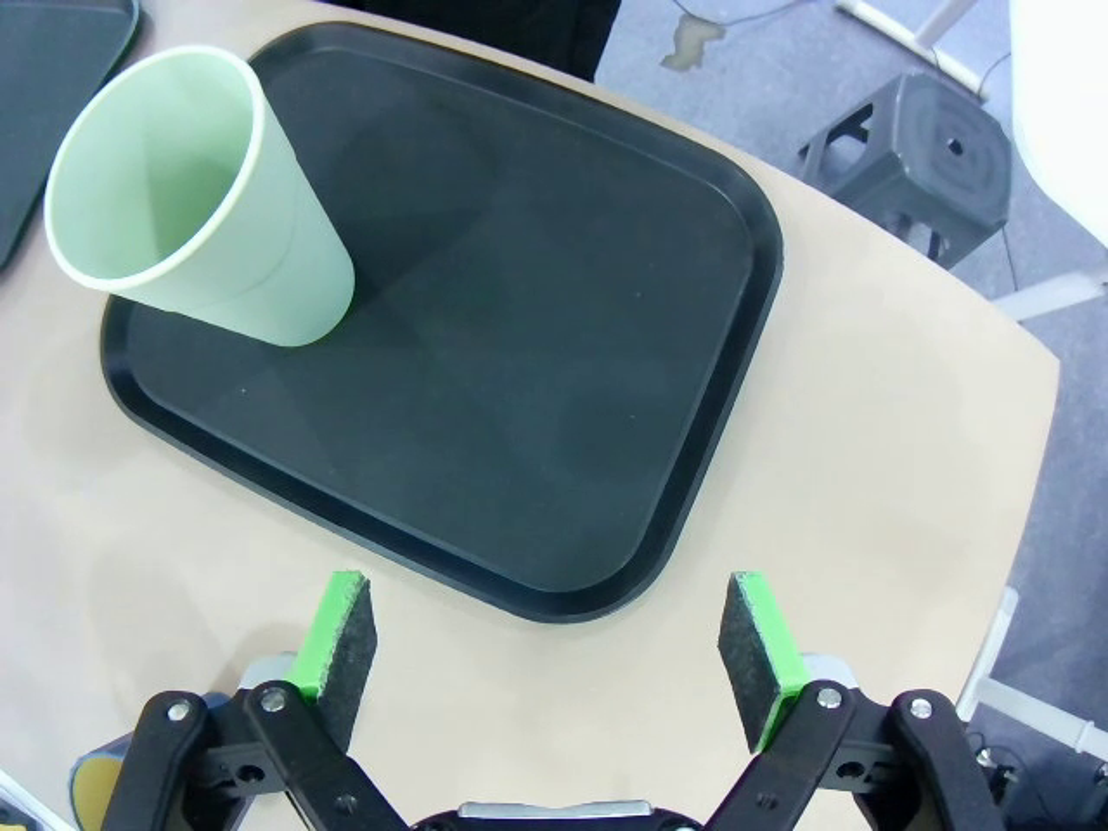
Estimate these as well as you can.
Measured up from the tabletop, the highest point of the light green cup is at 16.5 cm.
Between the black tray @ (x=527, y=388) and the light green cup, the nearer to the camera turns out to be the light green cup.
